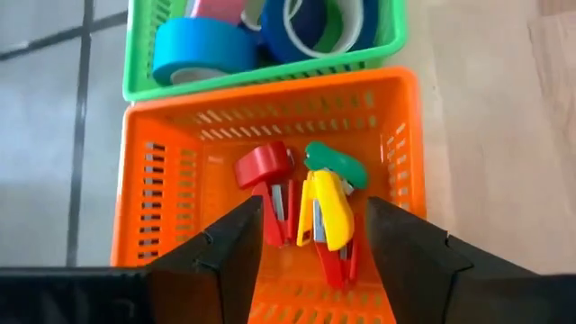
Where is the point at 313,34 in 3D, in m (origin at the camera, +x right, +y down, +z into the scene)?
(0.014, -0.079, 0.175)

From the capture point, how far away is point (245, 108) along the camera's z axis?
15.5cm

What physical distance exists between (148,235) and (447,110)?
0.600ft

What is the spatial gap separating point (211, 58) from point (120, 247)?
0.110m

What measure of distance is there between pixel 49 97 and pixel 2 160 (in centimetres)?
45.6

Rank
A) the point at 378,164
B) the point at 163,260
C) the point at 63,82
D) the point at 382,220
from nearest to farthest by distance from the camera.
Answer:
the point at 163,260 < the point at 382,220 < the point at 378,164 < the point at 63,82

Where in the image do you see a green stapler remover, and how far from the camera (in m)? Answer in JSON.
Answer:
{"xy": [337, 162], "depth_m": 0.159}

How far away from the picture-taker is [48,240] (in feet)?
4.604

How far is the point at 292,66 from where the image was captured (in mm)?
133

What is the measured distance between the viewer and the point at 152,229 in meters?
0.169

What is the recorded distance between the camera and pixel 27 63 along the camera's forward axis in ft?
5.413

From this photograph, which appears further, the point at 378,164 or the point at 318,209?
the point at 378,164

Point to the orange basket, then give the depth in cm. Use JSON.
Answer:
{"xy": [401, 135], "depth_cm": 12.7}

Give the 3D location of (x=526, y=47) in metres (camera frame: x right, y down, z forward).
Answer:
(0.126, -0.062, 0.153)

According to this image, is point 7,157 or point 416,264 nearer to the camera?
point 416,264

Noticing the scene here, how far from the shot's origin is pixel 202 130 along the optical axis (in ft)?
0.602

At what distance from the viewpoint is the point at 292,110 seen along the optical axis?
15.3 centimetres

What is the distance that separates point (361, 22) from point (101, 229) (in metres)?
1.492

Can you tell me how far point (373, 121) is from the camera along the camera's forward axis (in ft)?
0.524
